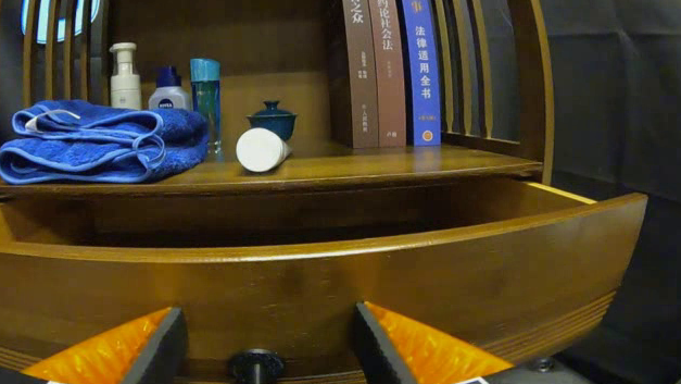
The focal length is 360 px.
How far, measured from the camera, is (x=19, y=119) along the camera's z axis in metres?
0.219

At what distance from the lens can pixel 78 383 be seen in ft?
0.225

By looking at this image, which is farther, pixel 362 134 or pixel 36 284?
pixel 362 134

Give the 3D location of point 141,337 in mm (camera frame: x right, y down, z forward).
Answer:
(-71, 65, 108)

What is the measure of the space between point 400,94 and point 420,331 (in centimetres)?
37.9

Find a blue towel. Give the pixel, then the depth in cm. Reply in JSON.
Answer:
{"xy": [103, 144], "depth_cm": 23.6}

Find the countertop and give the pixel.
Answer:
(367, 169)

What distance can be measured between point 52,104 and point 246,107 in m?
0.335

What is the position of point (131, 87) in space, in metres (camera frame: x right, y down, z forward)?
(-0.275, -0.161, 0.398)

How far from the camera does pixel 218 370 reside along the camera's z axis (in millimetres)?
145

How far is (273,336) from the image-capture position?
0.146 metres

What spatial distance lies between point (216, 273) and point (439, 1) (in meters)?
0.492

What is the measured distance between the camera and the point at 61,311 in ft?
0.400

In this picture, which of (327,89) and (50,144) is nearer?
(50,144)

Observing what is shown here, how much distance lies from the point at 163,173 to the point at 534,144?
336 millimetres

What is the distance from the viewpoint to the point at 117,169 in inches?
9.40

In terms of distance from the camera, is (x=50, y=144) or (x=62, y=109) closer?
(x=50, y=144)

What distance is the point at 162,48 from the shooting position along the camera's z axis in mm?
499

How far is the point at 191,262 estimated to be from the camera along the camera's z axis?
0.131 metres

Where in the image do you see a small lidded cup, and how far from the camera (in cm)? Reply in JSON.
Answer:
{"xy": [272, 120], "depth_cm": 46.0}
